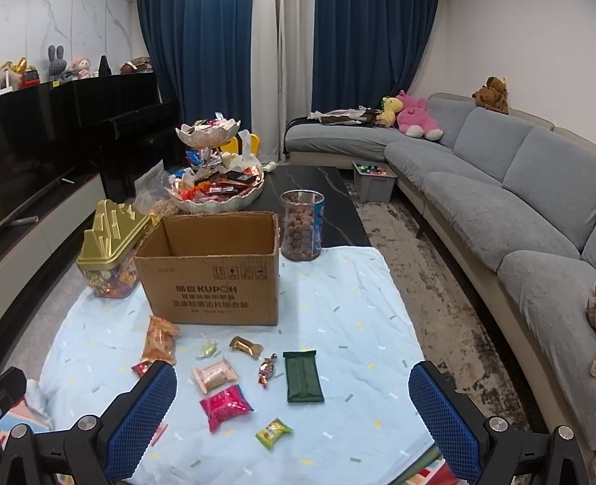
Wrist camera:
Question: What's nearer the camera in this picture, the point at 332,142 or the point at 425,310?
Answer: the point at 425,310

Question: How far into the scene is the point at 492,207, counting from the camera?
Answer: around 0.950 meters

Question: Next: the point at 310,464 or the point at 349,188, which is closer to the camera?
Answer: the point at 310,464

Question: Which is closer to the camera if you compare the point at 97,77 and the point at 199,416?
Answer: the point at 199,416

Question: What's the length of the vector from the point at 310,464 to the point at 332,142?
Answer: around 2.031 meters

